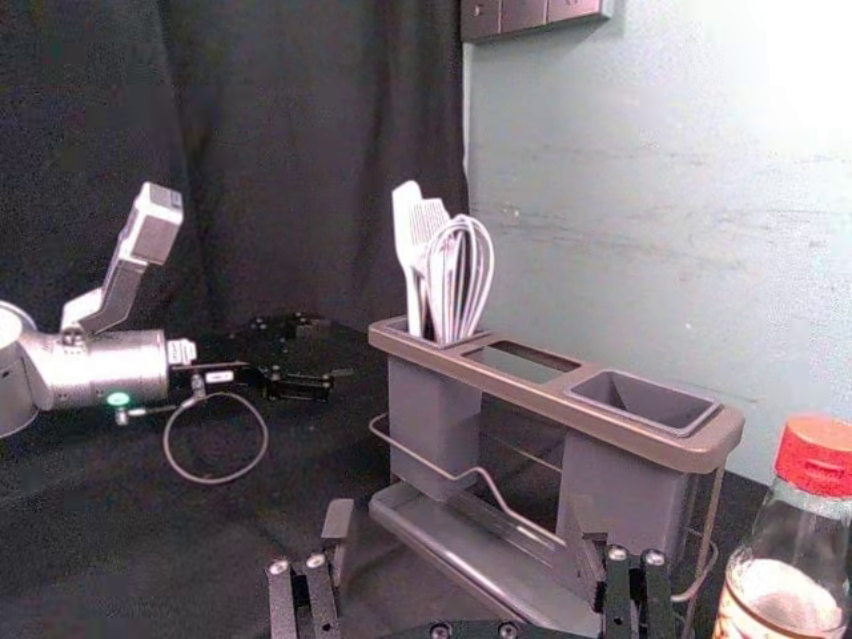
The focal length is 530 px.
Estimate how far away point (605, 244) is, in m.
0.839
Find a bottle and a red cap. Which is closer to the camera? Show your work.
Bottle: pixel (786, 575), depth ~ 23.0 cm
Red cap: pixel (815, 453), depth ~ 20.8 cm
Depths: 20.8 < 23.0
Closer to the camera: red cap
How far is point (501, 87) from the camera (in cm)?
90.9
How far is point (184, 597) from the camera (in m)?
0.353
